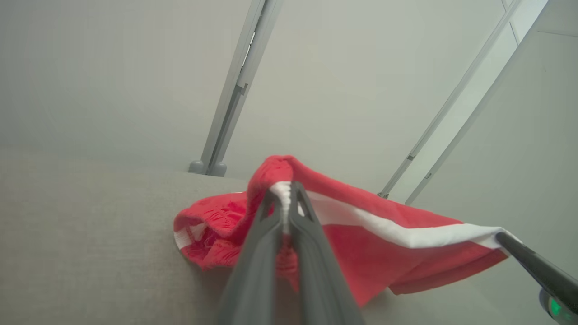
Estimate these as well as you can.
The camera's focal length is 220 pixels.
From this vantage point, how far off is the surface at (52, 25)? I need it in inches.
14.7 in

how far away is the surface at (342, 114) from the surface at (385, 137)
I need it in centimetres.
31.1 cm

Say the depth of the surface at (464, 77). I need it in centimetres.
103.1 cm

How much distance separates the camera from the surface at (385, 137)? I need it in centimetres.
103.0 cm

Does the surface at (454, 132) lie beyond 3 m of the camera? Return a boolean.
false

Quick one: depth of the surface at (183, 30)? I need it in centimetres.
47.9 cm

